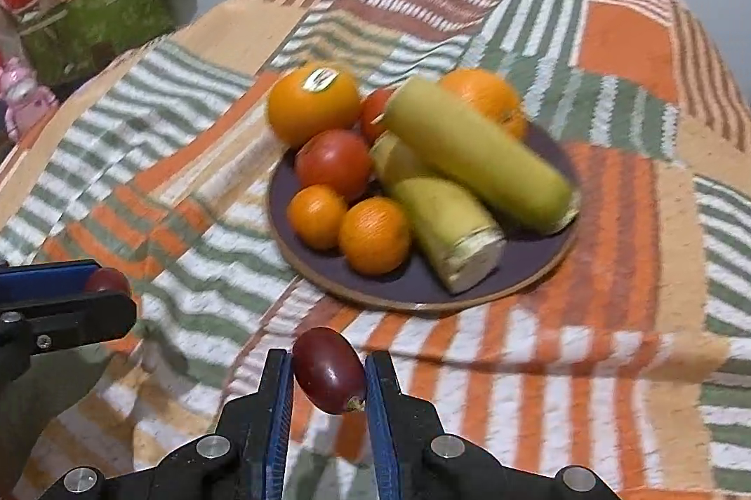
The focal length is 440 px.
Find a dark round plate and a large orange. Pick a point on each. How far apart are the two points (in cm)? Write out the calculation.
Dark round plate: pixel (412, 290), depth ≈ 20.9 cm
Large orange: pixel (310, 100), depth ≈ 24.9 cm
Difference across the image ≈ 12.2 cm
Depth difference = 24.9 - 20.9 = 4.0 cm
Total distance = √(difference across the image² + depth difference²) = √(12.2² + 4.0²) = 12.8 cm
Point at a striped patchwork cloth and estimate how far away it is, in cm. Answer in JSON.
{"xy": [681, 360], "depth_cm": 14.0}
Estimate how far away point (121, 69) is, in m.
0.39
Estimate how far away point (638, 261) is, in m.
0.20
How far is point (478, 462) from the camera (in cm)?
7.1
